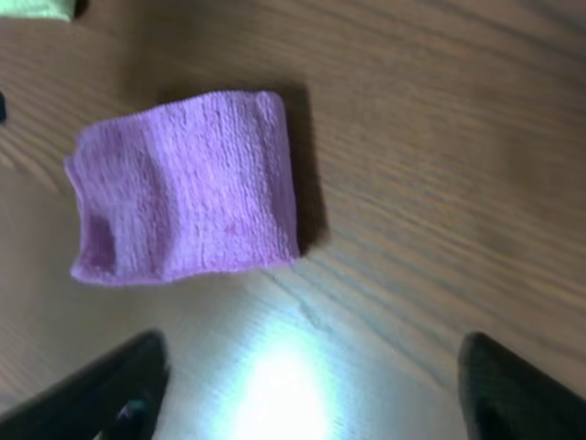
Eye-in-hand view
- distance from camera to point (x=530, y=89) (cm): 21.4
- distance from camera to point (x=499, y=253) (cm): 21.8
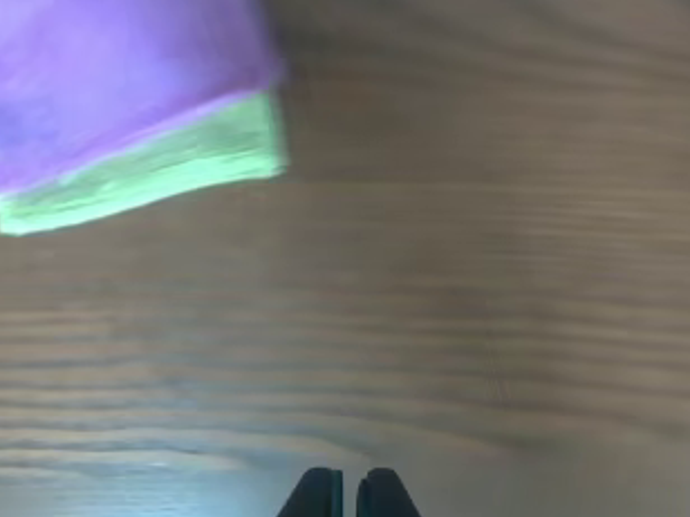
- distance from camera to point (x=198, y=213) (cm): 36.2
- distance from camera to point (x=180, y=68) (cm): 29.6
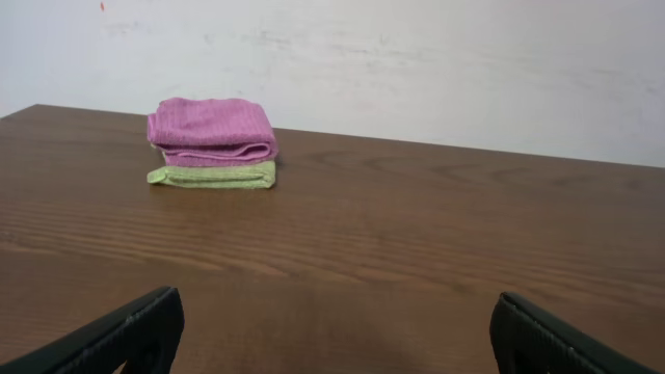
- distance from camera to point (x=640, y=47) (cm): 54.7
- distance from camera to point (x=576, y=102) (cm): 59.4
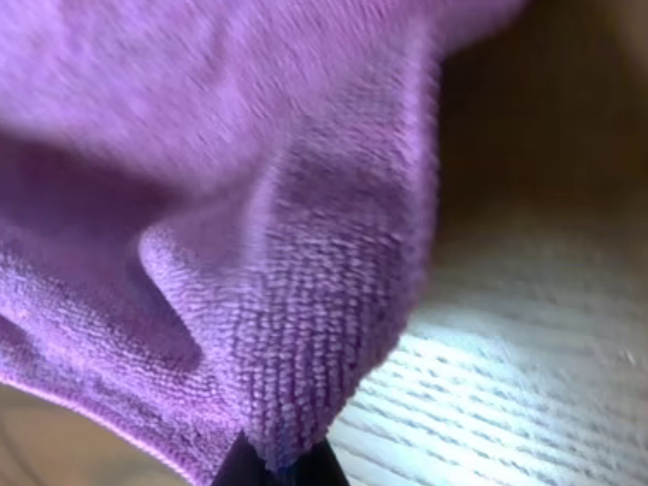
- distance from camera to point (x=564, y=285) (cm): 12.0
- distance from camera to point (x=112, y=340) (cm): 13.8
